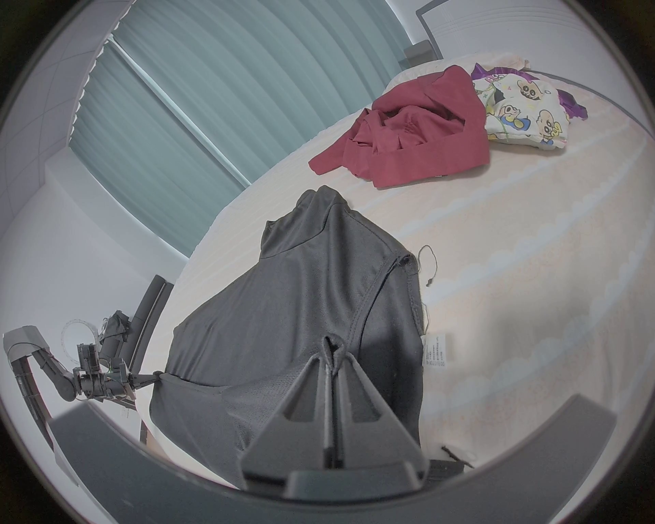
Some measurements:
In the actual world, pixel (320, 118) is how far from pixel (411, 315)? The direct distance between pixel (320, 118) and pixel (411, 315) works out to 152 centimeters.
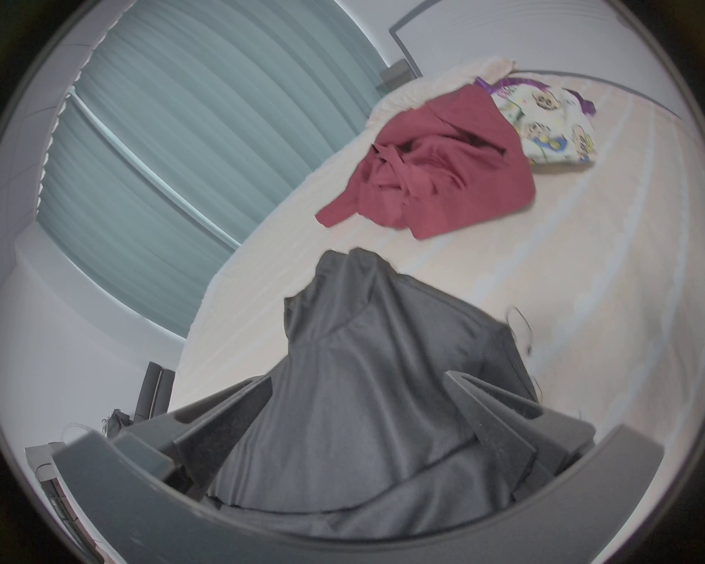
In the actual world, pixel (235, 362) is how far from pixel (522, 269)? The direct distance between pixel (235, 362) and pixel (522, 269) works out to 50 centimeters.
